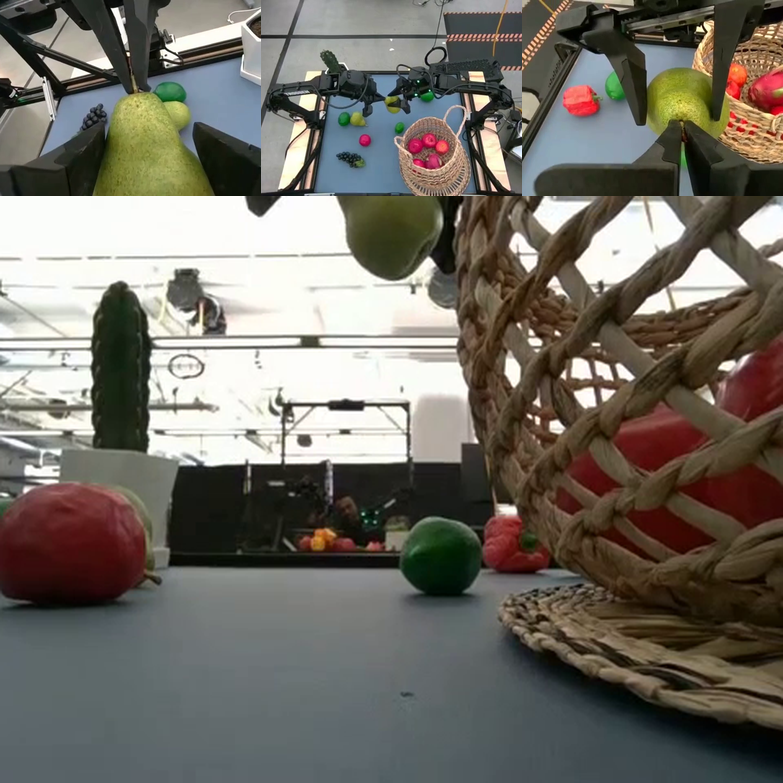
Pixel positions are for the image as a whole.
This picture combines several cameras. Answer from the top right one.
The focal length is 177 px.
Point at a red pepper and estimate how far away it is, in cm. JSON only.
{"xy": [581, 100], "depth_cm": 41.8}
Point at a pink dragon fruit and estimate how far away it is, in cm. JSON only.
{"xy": [774, 86], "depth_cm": 39.7}
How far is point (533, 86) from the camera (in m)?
1.52
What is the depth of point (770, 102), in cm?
41.1
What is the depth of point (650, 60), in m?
0.59
